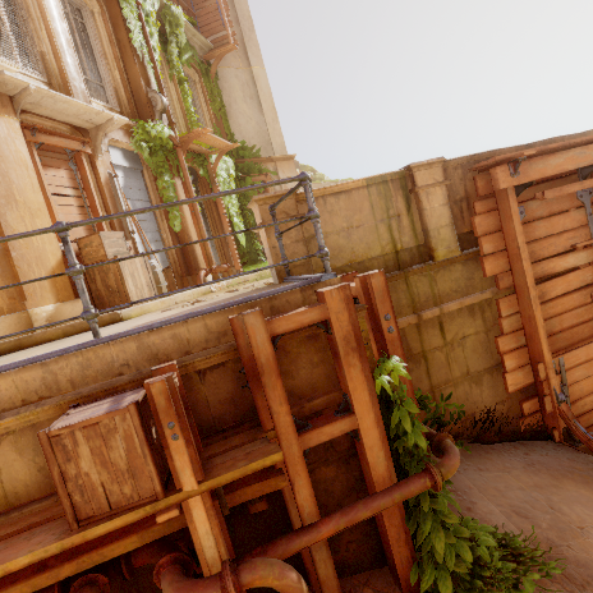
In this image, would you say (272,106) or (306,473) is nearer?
(306,473)

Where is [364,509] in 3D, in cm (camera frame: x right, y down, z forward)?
(59, 179, 343)

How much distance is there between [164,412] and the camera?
2726mm

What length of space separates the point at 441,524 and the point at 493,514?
4.32 ft

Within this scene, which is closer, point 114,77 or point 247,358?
point 247,358

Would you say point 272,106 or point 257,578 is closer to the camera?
point 257,578

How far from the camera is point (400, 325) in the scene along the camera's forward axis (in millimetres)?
5845

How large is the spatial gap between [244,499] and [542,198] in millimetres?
6202

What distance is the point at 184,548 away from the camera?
3479 mm

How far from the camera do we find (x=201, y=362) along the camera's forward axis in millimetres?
3457

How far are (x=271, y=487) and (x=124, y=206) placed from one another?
8.83 m

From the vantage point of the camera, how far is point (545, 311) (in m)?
6.39

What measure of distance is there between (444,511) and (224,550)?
197cm

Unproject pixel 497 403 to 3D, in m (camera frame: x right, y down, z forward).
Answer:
(3.28, 1.73, 6.41)

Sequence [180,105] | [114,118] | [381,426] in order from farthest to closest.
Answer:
[180,105] > [114,118] > [381,426]

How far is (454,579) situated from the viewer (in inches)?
142

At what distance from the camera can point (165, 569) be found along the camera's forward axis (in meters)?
2.94

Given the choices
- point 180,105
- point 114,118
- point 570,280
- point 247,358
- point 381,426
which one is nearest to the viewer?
point 247,358

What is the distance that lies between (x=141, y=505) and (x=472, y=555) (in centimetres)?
322

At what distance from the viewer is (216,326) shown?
3.59 meters

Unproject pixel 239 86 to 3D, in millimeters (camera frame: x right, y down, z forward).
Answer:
(-2321, -8833, 17314)

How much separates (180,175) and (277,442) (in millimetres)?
10360

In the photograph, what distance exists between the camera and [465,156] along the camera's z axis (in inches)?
244
